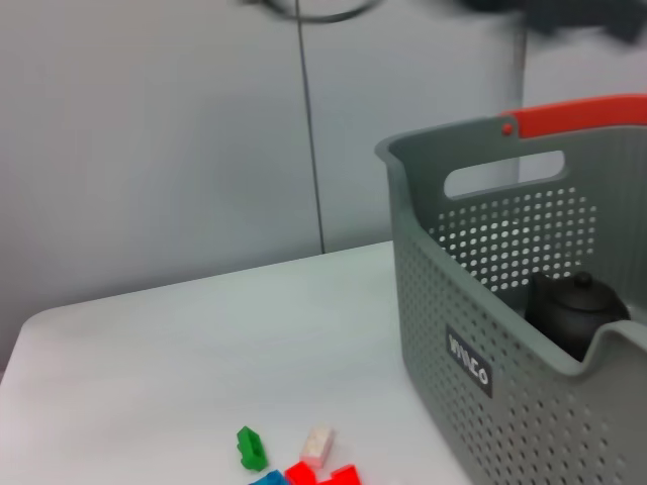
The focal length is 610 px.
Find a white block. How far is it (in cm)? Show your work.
Position in the image: (318, 441)
Endpoints: (310, 466), (324, 427)
Size in the image = √((324 - 310)² + (466 - 427)²) = 41 px
True size ≈ 3.2 cm
Depth = focal length × true size / size in the image = 610 × 3.2 / 41 = 47.6 cm
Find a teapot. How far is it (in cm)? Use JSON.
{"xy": [576, 308], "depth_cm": 49.4}
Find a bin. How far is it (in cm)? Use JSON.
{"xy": [485, 334], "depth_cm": 33.2}
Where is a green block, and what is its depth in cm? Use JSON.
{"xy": [251, 447], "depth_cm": 44.2}
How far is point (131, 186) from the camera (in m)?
0.681
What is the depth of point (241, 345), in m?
0.586
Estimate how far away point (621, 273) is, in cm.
57.1
